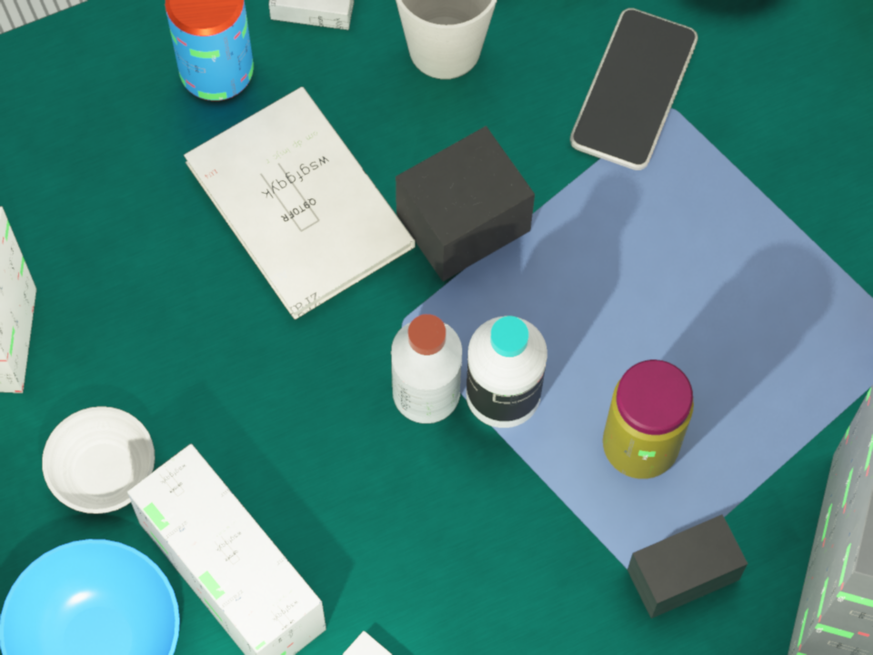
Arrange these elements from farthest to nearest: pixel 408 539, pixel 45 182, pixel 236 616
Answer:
pixel 45 182, pixel 408 539, pixel 236 616

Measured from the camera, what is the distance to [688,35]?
192.9cm

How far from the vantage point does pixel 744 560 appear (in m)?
1.71

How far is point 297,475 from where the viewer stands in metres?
1.78

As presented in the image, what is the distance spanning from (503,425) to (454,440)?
0.140ft

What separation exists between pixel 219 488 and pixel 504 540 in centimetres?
24.2

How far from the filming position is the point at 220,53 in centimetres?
183.1

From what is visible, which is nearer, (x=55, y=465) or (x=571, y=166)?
(x=55, y=465)

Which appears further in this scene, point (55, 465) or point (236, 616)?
point (55, 465)

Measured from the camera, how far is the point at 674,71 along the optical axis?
1915mm

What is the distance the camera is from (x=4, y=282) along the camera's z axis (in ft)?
5.61

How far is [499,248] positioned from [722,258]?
19.2 cm

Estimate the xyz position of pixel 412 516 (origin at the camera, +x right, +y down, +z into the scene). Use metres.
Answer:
(-0.020, 0.155, 1.766)

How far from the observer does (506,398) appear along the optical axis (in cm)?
173.1

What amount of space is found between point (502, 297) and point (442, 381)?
152mm

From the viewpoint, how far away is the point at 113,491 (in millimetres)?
1768

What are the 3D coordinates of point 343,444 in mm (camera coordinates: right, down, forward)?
(-77, 97, 1789)
